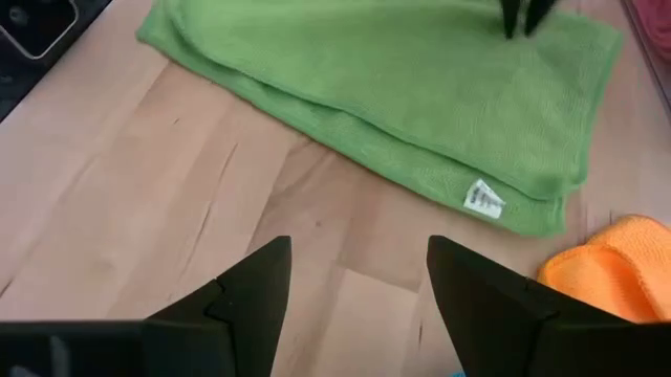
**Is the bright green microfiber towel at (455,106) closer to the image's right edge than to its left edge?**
Yes.

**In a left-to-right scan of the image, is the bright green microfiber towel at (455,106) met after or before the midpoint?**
After.

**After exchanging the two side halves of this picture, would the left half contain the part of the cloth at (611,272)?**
Yes.

